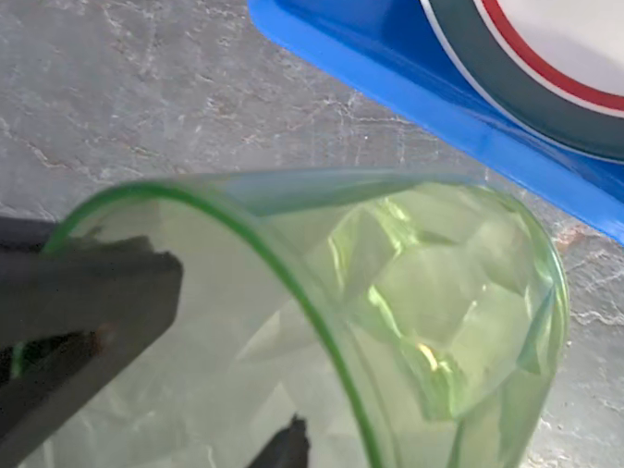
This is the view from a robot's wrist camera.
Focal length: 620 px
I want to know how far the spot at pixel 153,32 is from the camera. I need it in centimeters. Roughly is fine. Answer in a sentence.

The camera is separated from the spot at pixel 153,32 by 38 centimeters.

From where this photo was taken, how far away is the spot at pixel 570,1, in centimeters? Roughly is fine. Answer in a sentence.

The spot at pixel 570,1 lies at roughly 23 centimeters from the camera.

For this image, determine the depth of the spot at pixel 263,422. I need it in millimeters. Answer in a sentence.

The spot at pixel 263,422 has a depth from the camera of 139 millimeters.

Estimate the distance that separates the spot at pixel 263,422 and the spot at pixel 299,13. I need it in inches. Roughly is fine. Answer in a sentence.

A string stretched from the spot at pixel 263,422 to the spot at pixel 299,13 would measure 6 inches.

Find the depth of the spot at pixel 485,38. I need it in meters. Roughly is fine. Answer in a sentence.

The camera is separated from the spot at pixel 485,38 by 0.24 meters.

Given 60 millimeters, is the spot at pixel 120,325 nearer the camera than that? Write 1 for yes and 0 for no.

0

